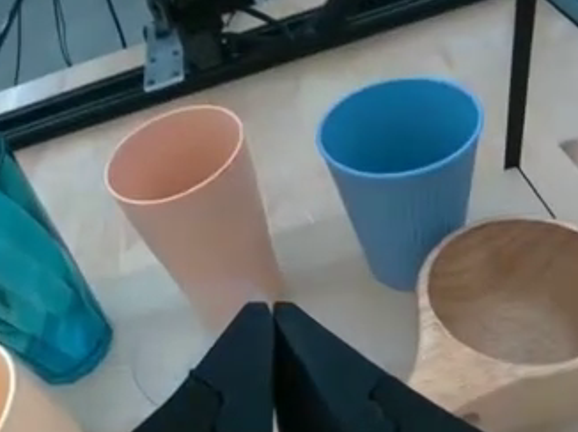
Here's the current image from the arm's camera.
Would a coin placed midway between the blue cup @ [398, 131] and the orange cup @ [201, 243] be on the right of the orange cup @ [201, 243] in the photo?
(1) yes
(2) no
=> (1) yes
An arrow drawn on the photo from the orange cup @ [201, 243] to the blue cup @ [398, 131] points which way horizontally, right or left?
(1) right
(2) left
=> (1) right
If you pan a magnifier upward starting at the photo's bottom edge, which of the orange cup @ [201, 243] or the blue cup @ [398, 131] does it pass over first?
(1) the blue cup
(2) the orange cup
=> (2) the orange cup
